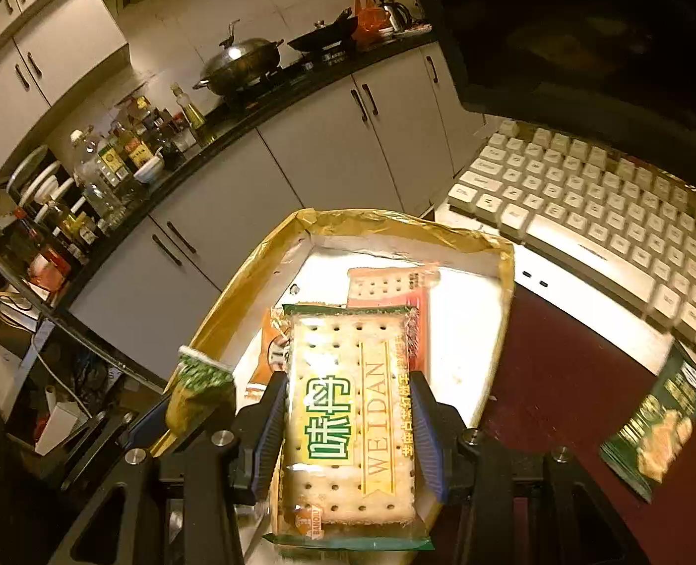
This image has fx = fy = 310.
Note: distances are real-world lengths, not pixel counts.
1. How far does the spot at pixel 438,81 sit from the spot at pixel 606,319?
129.9 centimeters
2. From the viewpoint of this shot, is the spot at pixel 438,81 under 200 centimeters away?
yes
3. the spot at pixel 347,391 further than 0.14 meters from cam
no
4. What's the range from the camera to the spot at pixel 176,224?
75.3 centimeters
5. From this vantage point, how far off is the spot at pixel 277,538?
7.4 centimeters
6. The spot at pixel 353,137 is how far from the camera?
98.0 centimeters
